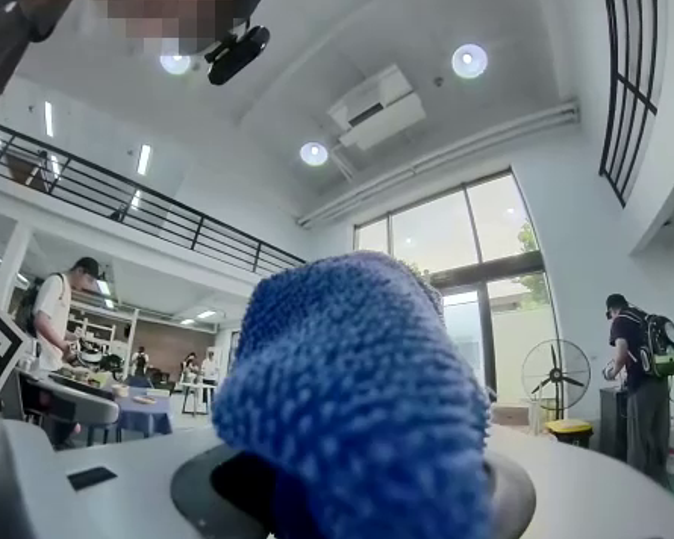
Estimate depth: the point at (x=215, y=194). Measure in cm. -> about 448.9 cm
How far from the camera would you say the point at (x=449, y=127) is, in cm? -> about 397.5 cm
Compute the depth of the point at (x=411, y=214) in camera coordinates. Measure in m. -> about 4.608 m
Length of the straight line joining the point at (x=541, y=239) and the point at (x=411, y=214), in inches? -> about 99.9 in
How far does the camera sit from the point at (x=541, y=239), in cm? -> about 255.3 cm
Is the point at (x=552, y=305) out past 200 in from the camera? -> no
